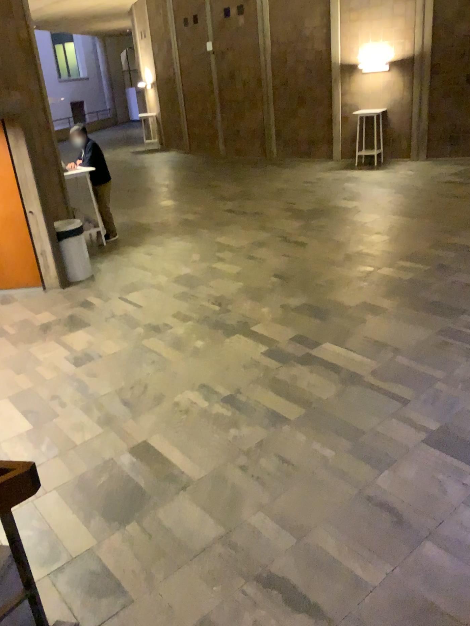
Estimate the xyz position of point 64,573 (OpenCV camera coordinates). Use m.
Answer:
(-0.87, 1.33, 2.77)

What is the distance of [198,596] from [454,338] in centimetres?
310

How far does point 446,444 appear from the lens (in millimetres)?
3406

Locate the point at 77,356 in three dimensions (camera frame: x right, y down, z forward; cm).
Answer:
(-144, 39, 492)

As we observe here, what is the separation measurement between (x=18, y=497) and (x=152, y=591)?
101cm

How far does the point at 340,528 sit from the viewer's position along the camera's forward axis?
2.90m

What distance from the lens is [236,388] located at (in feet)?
13.9

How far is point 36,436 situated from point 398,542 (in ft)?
8.32

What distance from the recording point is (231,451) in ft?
11.7

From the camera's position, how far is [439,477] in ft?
10.4

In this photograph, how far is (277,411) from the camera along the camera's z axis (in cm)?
391

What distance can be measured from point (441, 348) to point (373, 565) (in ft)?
7.57

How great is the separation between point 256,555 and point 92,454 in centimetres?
140

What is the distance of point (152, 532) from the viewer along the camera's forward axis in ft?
9.76

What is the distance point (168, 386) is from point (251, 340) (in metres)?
0.96

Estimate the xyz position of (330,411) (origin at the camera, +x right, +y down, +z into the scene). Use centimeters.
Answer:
(68, 70, 385)

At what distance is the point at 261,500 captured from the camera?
3132 millimetres

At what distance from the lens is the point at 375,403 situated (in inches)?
153
